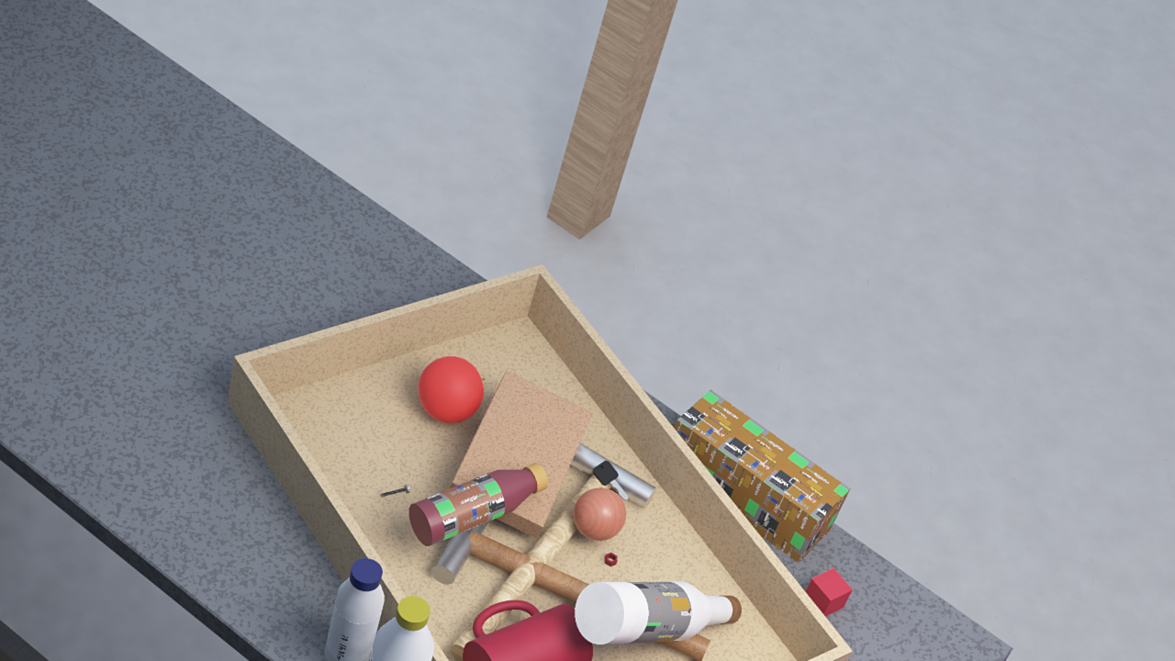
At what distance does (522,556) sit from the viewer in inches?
83.57

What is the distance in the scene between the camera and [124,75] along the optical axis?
8.385 ft

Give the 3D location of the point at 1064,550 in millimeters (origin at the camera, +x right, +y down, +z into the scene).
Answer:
(863, 398, 3663)

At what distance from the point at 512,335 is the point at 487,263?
4.850 ft

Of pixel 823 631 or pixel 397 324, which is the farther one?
pixel 397 324

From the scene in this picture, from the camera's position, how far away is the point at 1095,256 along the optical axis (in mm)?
4283

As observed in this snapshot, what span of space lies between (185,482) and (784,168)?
234.1 cm

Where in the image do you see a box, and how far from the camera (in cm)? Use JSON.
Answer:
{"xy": [763, 476], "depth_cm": 221.5}

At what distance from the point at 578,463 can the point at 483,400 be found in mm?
140

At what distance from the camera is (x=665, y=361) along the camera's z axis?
3.774 m

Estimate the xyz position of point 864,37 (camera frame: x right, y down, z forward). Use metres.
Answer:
(0.637, -0.675, 4.661)

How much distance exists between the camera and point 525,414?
221.4 cm

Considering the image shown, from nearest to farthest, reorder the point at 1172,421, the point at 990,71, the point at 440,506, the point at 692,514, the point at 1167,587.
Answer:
the point at 440,506, the point at 692,514, the point at 1167,587, the point at 1172,421, the point at 990,71

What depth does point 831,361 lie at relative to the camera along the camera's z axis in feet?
12.712

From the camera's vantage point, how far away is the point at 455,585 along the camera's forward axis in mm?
2109

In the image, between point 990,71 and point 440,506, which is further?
point 990,71

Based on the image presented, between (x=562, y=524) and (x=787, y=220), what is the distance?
2066 millimetres

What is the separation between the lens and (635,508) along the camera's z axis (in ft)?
7.345
